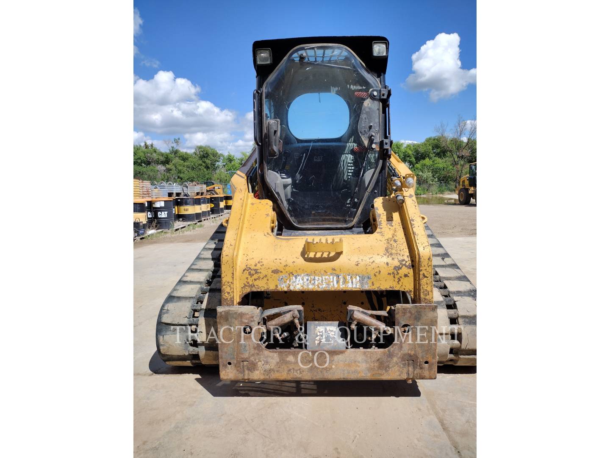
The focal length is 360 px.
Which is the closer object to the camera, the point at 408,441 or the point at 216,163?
the point at 408,441

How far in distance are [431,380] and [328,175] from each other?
2.11 meters

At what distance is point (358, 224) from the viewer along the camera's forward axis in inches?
144

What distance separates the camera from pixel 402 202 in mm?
3111

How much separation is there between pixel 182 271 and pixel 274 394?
15.0 feet

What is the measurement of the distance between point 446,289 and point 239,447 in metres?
2.18

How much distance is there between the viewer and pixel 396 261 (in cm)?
280

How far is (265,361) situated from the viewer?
259 cm

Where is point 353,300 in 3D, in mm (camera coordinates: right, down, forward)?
(447, 661, 3297)

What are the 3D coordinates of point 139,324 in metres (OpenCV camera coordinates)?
(-2.03, 1.17, 4.39)

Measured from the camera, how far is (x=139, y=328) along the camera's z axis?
4.27 metres

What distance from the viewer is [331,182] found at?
11.9 ft

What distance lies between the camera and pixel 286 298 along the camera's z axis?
3.31 m

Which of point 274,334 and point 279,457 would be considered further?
point 274,334

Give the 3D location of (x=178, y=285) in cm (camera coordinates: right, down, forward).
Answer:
(-123, 55, 348)

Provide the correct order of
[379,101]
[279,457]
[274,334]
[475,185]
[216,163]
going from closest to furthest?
[279,457] < [274,334] < [379,101] < [475,185] < [216,163]

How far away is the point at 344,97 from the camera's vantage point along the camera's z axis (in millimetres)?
3498

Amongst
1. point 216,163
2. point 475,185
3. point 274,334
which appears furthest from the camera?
point 216,163

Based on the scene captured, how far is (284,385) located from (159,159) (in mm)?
42256

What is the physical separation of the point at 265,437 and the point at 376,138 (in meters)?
2.70

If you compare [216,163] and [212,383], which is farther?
[216,163]

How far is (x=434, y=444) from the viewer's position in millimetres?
2301

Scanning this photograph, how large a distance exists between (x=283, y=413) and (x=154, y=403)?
104cm
